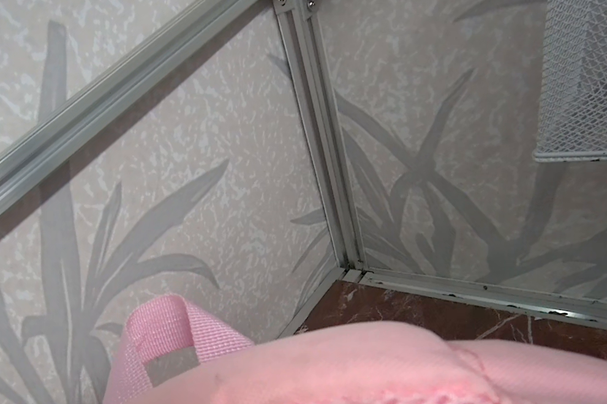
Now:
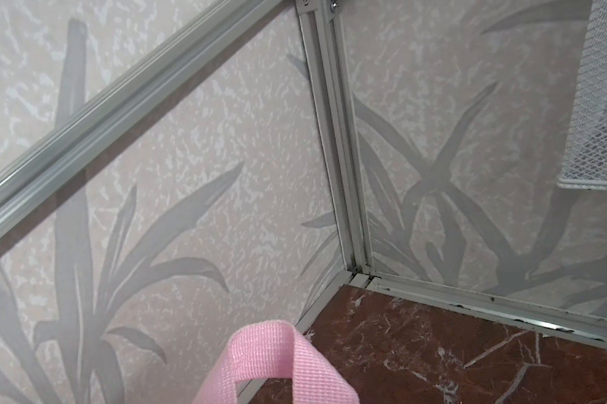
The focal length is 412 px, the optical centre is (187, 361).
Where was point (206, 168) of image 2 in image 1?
[191, 165]
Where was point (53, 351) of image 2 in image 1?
[42, 347]
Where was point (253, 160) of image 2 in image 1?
[238, 157]
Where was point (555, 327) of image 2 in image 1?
[548, 310]
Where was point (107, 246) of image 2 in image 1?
[93, 242]
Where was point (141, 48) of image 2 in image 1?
[121, 49]
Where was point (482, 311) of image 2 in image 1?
[474, 299]
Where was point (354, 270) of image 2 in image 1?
[347, 266]
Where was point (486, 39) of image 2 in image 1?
[459, 27]
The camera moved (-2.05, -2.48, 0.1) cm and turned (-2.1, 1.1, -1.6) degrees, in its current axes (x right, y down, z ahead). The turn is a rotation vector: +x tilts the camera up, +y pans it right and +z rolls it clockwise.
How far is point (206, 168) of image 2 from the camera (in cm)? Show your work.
Same point in image 1: (191, 165)
Lens distortion: small, but non-square pixels can throw off triangulation
Estimated depth ≈ 47.2 cm
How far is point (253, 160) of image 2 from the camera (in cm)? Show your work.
Same point in image 1: (238, 157)
Lens distortion: small, but non-square pixels can throw off triangulation
Estimated depth ≈ 51.3 cm
